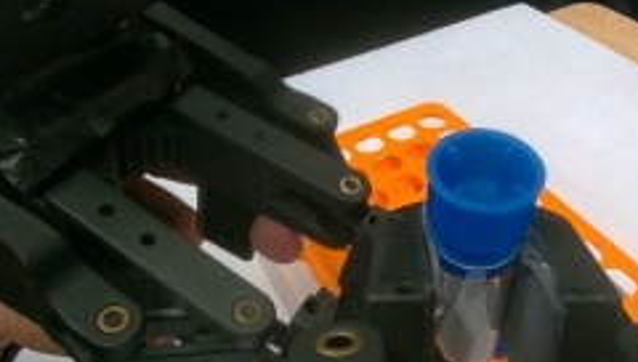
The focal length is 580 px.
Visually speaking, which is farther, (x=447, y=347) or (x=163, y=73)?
(x=163, y=73)

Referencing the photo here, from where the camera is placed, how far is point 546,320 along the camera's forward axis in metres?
0.072

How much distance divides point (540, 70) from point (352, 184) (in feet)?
1.304

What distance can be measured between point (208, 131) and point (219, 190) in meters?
0.018

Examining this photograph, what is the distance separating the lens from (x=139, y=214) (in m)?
0.118

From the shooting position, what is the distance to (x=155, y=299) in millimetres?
113

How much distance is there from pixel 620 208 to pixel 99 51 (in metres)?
0.316

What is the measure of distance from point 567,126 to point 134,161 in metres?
0.355

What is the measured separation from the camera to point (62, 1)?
11.7 centimetres

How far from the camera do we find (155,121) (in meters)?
0.142

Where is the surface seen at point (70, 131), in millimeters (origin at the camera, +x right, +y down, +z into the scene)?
(-48, -9, 124)

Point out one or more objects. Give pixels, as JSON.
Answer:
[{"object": "blue cap", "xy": [485, 195]}]

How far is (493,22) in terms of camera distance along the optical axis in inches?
21.95

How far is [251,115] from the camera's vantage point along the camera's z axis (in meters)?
0.145

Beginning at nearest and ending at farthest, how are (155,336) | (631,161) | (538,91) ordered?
1. (155,336)
2. (631,161)
3. (538,91)

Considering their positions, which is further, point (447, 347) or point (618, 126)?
point (618, 126)

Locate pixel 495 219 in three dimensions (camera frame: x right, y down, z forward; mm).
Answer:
(22, 5, 68)

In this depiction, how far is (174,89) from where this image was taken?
0.474 feet
